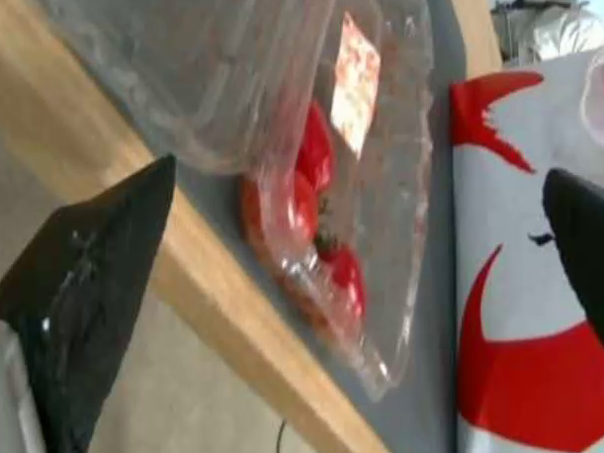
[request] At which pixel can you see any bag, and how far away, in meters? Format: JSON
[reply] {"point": [539, 362], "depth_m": 0.301}
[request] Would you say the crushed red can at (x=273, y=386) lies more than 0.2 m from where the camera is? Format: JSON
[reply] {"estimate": null}
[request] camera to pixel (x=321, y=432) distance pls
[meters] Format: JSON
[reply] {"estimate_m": 0.211}
